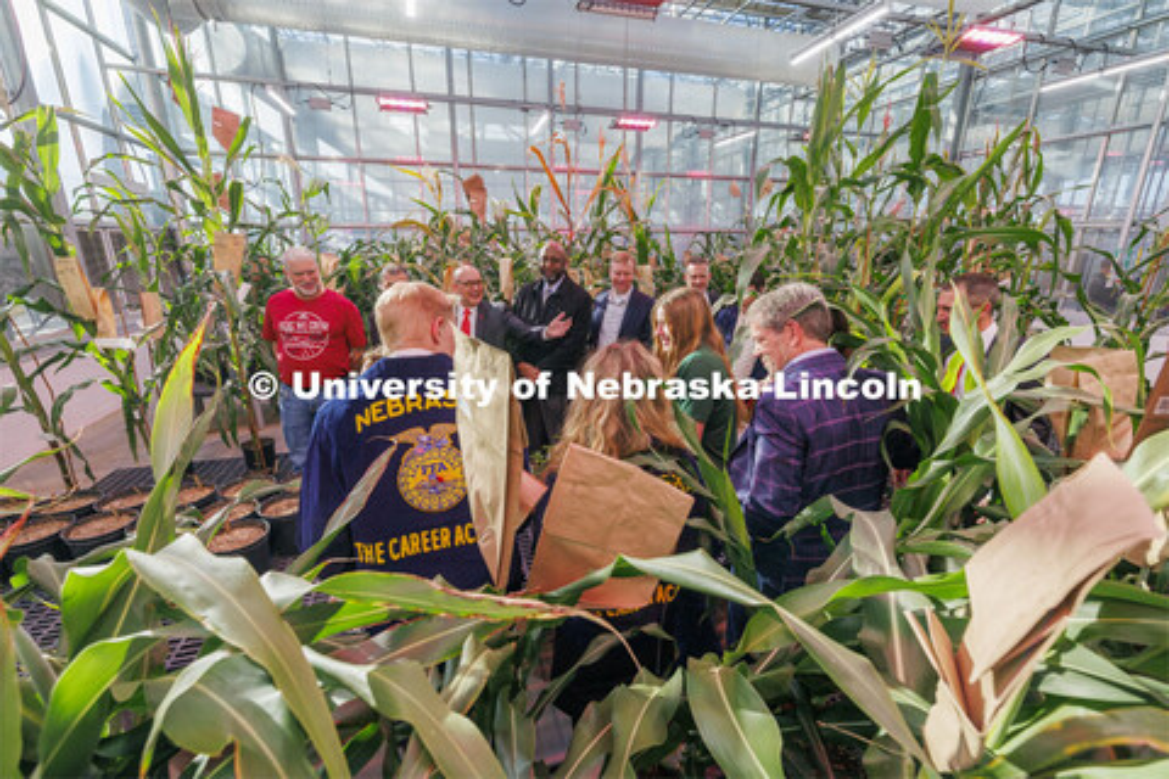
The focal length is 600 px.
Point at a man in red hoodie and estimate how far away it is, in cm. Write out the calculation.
Pixel: (310, 344)
Edge pixels: (298, 471), (312, 251)
Size in the image = sqrt((312 - 298)**2 + (471 - 251)**2) = 220 px
Actual size ~ 113.3 cm
Distance from the camera = focal length * actual size / size in the image = 600 * 113.3 / 220 = 309.0 cm
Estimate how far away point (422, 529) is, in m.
1.55
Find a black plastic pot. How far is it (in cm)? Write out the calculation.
Pixel: (93, 539)
Edge pixels: (64, 544), (135, 522)
Size in the image = sqrt((135 - 64)**2 + (544 - 522)**2) = 74 px
Actual size ~ 29.4 cm
Distance from the camera = focal length * actual size / size in the image = 600 * 29.4 / 74 = 238.4 cm
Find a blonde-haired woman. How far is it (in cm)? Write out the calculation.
Pixel: (666, 604)
Edge pixels: (627, 342), (627, 682)
Size in the image = 682 - 342 = 340 px
Actual size ~ 87.7 cm
Distance from the camera = focal length * actual size / size in the image = 600 * 87.7 / 340 = 154.8 cm
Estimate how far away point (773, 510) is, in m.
1.65
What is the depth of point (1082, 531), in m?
0.56
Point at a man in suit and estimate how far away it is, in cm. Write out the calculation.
Pixel: (807, 439)
Edge pixels: (800, 585), (809, 286)
Size in the image = sqrt((809 - 800)**2 + (585 - 286)**2) = 299 px
Actual size ~ 82.8 cm
Distance from the camera = focal length * actual size / size in the image = 600 * 82.8 / 299 = 166.2 cm
